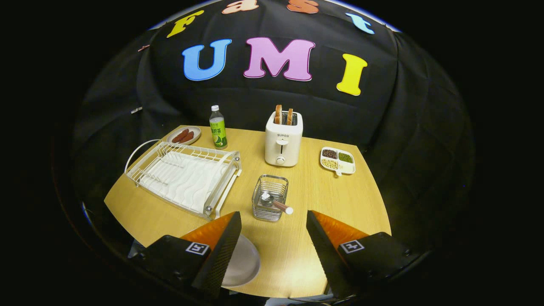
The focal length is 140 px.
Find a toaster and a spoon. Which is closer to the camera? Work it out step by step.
Toaster: pixel (284, 135), depth ≈ 40.2 cm
Spoon: pixel (267, 198), depth ≈ 33.6 cm
Compare the depths: 33.6 < 40.2
Answer: spoon
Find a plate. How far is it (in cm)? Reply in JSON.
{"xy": [193, 128], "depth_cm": 66.6}
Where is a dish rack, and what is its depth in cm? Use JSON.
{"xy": [188, 173], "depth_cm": 41.4}
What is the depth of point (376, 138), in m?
0.75
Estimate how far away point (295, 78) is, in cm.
57.5
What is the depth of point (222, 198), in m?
0.34
